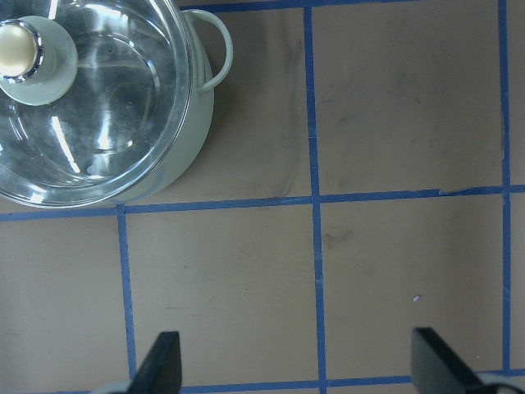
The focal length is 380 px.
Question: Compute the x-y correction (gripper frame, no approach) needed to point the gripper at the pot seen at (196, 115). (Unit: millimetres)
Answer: left: 78 mm, then up: 118 mm

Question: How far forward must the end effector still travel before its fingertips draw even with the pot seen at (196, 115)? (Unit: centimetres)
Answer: 21.8 cm

